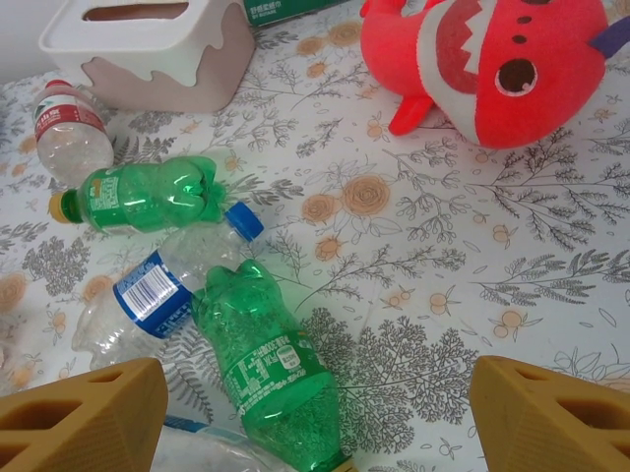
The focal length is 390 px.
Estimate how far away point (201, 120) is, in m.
0.411
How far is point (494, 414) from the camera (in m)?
0.083
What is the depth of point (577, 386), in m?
0.074
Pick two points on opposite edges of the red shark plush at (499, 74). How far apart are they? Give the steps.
Real span ≈ 17.1 cm
Endpoints: (372, 74), (603, 74)
Apparent span = 603 - 372 = 231 px
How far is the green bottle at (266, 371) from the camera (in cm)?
23.0
